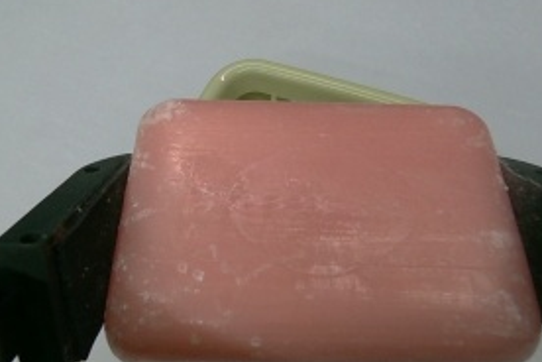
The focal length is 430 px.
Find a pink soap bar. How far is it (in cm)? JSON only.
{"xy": [319, 248], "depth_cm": 7.3}
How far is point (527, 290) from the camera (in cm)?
7.2
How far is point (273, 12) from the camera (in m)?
0.256
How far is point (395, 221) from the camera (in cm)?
7.6
